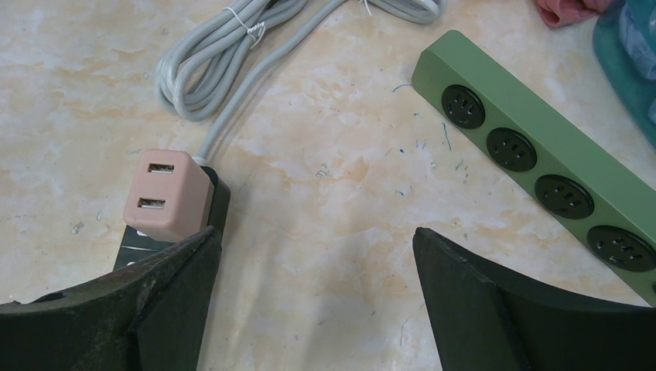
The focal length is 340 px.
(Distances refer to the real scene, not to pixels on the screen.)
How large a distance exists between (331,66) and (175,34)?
139 millimetres

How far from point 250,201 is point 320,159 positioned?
0.195 feet

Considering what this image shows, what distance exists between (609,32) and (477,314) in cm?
34.0

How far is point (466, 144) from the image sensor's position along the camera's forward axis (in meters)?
0.258

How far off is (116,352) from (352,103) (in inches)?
9.06

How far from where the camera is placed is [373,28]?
0.973ft

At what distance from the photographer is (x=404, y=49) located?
11.39 inches

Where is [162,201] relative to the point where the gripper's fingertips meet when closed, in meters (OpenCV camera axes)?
(-0.075, -0.014, 0.010)

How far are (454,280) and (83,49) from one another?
333mm

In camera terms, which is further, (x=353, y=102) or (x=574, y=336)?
(x=353, y=102)

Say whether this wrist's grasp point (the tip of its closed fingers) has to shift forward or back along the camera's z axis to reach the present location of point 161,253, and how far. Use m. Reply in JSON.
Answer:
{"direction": "back", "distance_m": 0.041}

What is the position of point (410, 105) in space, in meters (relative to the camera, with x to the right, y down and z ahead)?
(0.066, -0.066, 0.269)

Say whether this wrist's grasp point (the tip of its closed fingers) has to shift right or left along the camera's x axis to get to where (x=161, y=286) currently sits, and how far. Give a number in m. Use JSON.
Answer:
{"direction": "left", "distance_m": 0.043}

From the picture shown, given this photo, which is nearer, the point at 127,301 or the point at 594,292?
the point at 127,301

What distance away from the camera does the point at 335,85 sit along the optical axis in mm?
274

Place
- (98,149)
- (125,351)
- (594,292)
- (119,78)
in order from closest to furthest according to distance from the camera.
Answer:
(125,351), (594,292), (98,149), (119,78)

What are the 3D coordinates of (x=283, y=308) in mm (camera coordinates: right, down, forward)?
(-28, 77, 213)

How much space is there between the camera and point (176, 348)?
0.104 metres

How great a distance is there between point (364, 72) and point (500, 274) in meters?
0.223

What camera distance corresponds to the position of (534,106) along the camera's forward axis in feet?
0.713

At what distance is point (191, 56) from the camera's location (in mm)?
236

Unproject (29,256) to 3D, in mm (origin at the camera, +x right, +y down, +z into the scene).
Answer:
(-197, 45, 218)

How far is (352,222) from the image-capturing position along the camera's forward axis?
234 millimetres

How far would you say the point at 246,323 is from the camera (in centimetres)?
20.9

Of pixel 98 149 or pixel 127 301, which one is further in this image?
pixel 98 149

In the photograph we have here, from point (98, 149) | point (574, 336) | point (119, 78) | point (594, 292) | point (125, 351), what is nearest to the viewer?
point (574, 336)

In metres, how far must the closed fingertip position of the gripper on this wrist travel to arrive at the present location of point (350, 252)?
0.083
